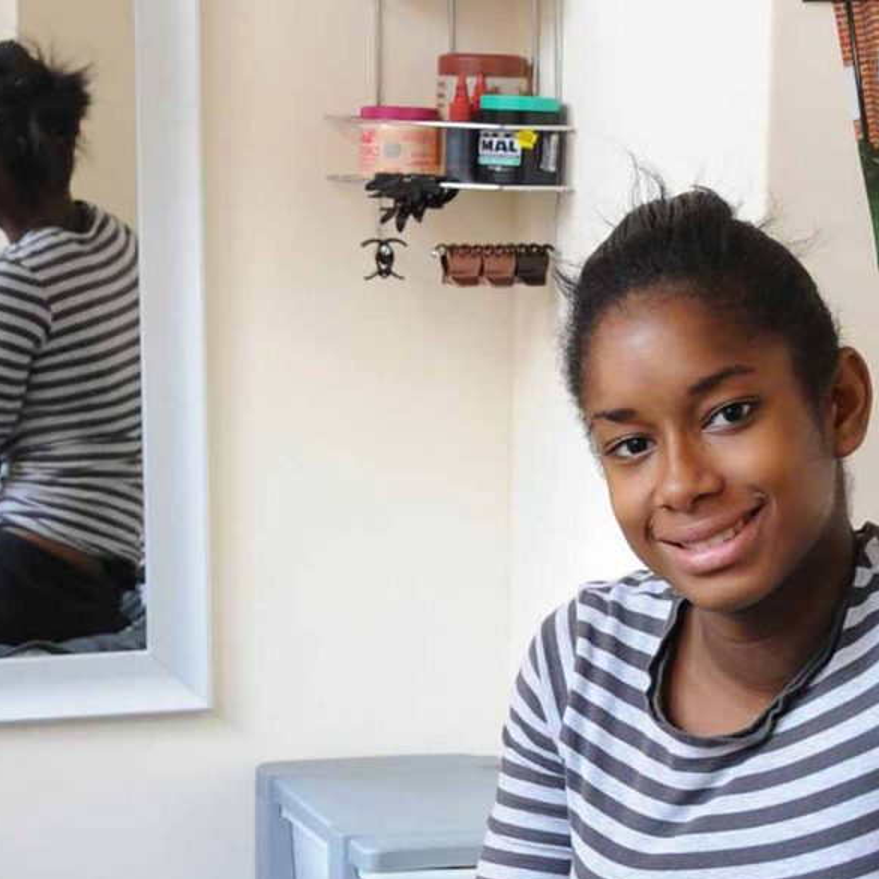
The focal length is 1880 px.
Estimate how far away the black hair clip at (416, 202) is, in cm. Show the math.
Edges: (365, 190), (458, 190)
True size ≈ 9.6 cm
Size in pixels = 458 - 365 = 93 px
Distance = focal length · true size / size in pixels = 1880 · 9.6 / 93 = 194.1 cm
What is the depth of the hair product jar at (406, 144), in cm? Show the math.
Edges: (358, 140), (442, 140)
True size ≈ 8.6 cm
Size in pixels = 442 - 358 = 84 px
Distance = focal length · true size / size in pixels = 1880 · 8.6 / 84 = 192.5 cm
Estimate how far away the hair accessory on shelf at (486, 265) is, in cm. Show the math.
Edges: (437, 260), (551, 260)
True size ≈ 12.2 cm
Size in pixels = 551 - 437 = 114 px
Distance = focal length · true size / size in pixels = 1880 · 12.2 / 114 = 201.2 cm
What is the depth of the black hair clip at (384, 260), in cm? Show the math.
Edges: (361, 245), (406, 245)
True size ≈ 4.9 cm
Size in pixels = 406 - 361 = 45 px
Distance = focal length · true size / size in pixels = 1880 · 4.9 / 45 = 204.7 cm
